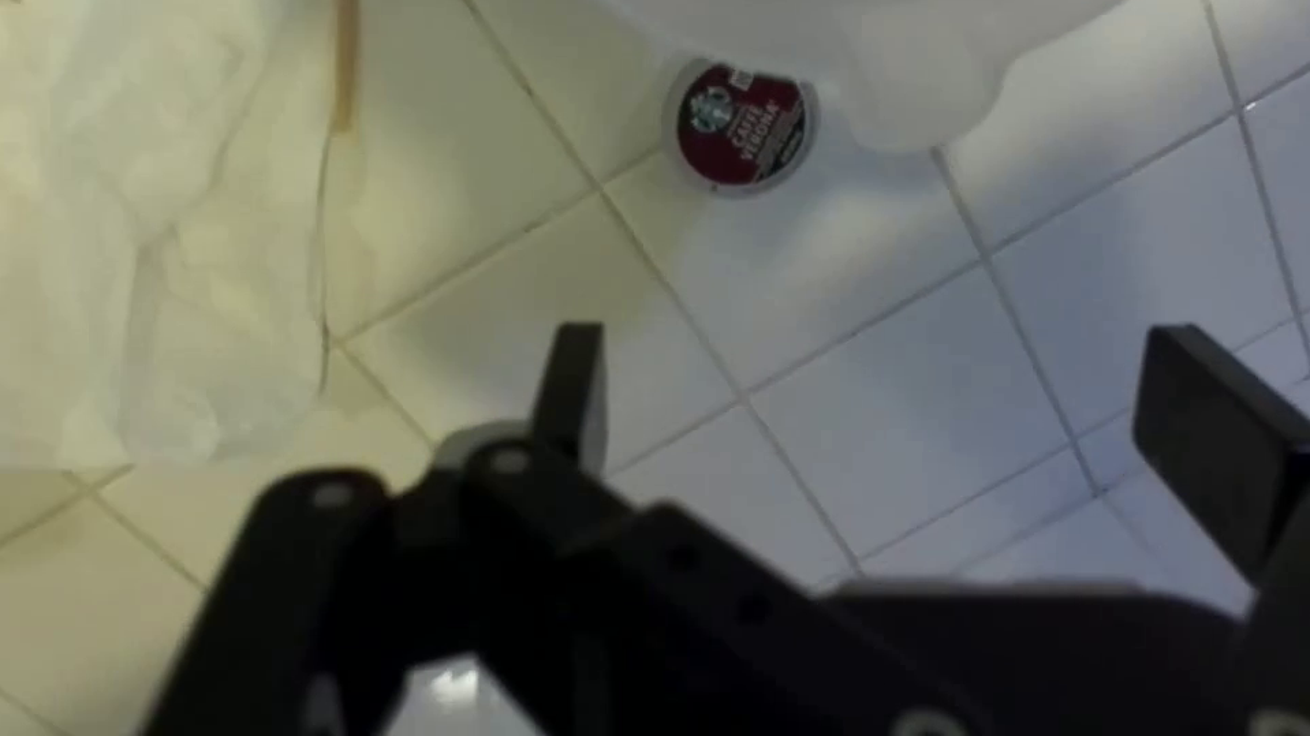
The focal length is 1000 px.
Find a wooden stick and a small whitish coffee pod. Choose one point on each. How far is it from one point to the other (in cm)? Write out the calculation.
Wooden stick: pixel (343, 75), depth ≈ 32.1 cm
Small whitish coffee pod: pixel (738, 116), depth ≈ 30.6 cm
Gap across the image ≈ 12.7 cm
Depth gap = 32.1 − 30.6 = 1.5 cm
Straight-line distance = √(gap across the image² + depth gap²) = √(12.7² + 1.5²) = 12.8 cm
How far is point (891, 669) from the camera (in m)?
0.076
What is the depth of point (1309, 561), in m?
0.091
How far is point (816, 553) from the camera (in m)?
0.452
